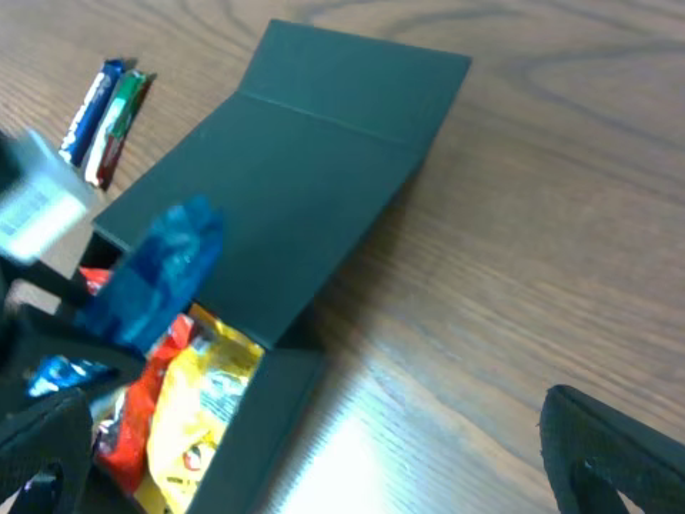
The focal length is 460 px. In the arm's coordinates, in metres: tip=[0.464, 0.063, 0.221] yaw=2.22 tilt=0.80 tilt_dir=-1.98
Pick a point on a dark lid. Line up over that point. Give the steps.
Dark lid: pixel (300, 157)
Spot straight below the gripper: (471, 388)
Error right in the picture ~ -0.118 m
Error up in the picture ~ 0.177 m
Picture right, in the arm's axes = (cos(yaw), sin(yaw)) = (cos(2.22), sin(2.22)) = (-0.605, 0.797)
Picture up, in the arm's axes = (-sin(yaw), cos(yaw)) = (-0.797, -0.605)
Move = error right * picture right + error up * picture up = -0.118 * (-0.605, 0.797) + 0.177 * (-0.797, -0.605) = (-0.070, -0.201) m
New position = tip + move = (0.464, 0.063) + (-0.070, -0.201) = (0.394, -0.138) m
Distance to move = sqrt((-0.070)**2 + (-0.201)**2) = 0.213 m
Lined up to begin with (within 0.02 m)? 0.213 >= 0.02, so no
